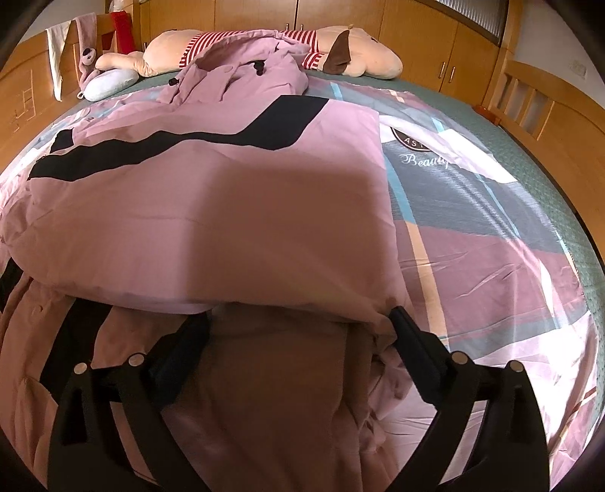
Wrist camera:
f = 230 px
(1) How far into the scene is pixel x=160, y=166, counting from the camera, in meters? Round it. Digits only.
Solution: 0.14
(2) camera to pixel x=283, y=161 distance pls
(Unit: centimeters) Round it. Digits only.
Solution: 15
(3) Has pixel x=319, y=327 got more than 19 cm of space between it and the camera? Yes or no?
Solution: No
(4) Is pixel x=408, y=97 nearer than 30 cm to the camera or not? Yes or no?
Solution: No
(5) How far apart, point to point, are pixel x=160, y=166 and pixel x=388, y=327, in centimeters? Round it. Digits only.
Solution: 17
